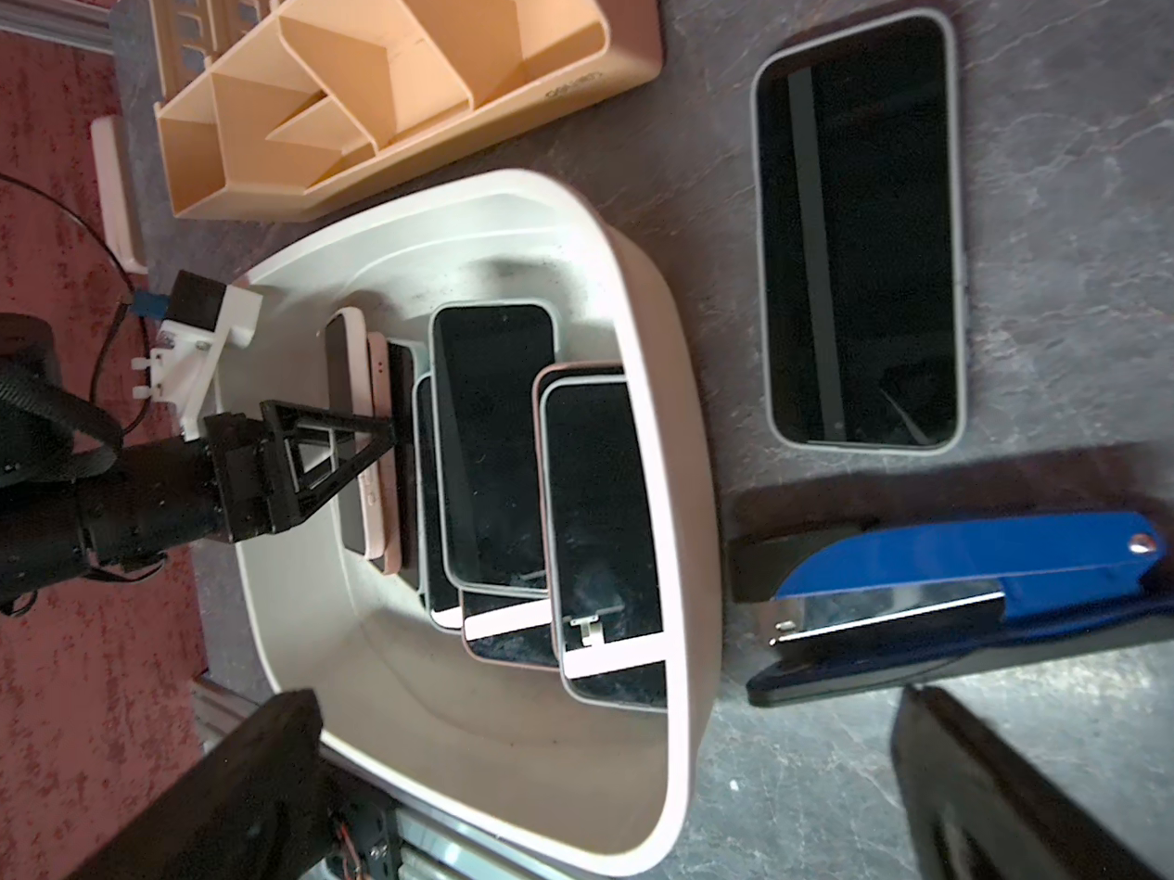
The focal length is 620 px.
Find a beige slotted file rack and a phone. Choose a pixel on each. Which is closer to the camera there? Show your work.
Beige slotted file rack: pixel (476, 23), depth: about 30.6 cm
Phone: pixel (853, 96), depth: about 23.5 cm
Compare the depths: 23.5 < 30.6
Closer: phone
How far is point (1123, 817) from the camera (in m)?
0.22
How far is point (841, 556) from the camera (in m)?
0.24
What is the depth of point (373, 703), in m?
0.41
